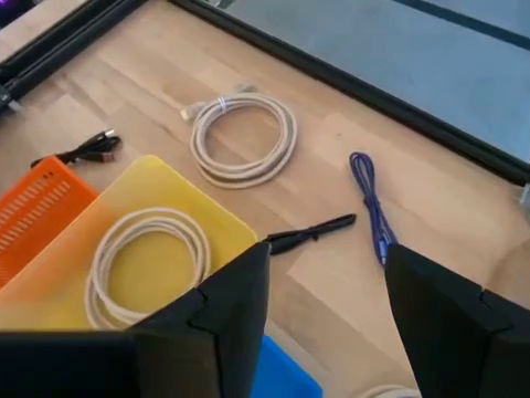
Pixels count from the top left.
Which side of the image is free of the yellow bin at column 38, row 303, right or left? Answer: right
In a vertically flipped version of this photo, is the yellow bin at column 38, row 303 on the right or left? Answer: left
